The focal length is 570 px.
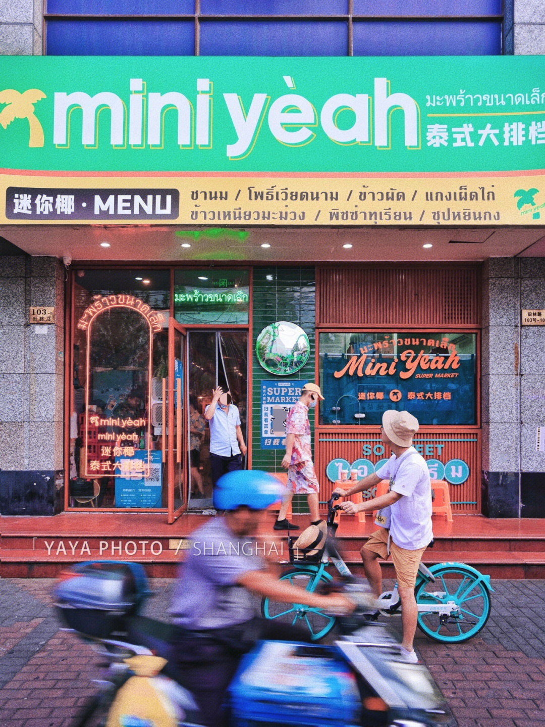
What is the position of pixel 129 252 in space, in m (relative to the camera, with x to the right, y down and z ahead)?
(-2.02, -1.57, 8.11)

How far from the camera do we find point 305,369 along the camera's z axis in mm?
8531

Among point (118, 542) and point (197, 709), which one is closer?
point (197, 709)

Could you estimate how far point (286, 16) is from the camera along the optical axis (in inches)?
322

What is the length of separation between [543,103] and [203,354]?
18.3 feet

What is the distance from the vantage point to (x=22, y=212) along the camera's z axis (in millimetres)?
6664

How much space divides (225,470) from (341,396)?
2.08 meters

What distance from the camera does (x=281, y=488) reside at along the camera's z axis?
2.67m

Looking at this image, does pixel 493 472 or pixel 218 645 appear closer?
pixel 218 645

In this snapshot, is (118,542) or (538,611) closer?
(538,611)

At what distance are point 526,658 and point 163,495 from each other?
5.41m

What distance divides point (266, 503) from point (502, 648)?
331 cm

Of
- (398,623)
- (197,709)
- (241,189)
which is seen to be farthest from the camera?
(241,189)

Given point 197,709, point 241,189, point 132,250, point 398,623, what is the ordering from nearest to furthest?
point 197,709 → point 398,623 → point 241,189 → point 132,250

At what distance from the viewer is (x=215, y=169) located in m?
6.82

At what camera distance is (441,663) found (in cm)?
439

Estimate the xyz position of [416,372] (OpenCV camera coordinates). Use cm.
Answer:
(217, 14, 862)

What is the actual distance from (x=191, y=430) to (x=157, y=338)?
1488 mm

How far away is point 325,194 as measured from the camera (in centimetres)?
676

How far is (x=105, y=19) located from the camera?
324 inches

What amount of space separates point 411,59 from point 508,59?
1169 mm

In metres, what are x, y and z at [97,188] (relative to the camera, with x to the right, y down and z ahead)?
(-2.07, -2.07, 6.76)

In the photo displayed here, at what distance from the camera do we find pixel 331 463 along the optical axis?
8.45m
